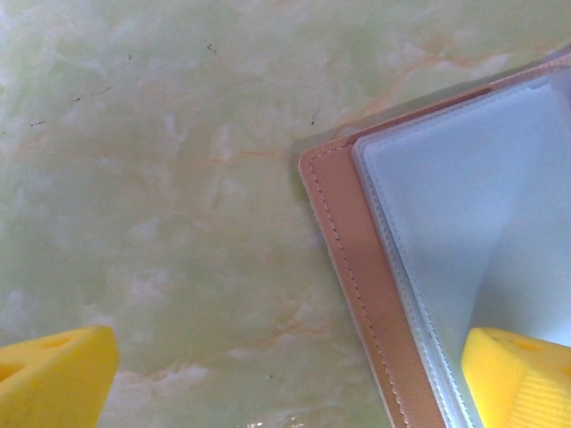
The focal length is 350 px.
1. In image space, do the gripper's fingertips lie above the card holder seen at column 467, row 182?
no
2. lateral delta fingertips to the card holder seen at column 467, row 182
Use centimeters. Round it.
right: 5 centimeters
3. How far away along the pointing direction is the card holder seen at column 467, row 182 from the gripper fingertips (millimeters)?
~25 millimeters
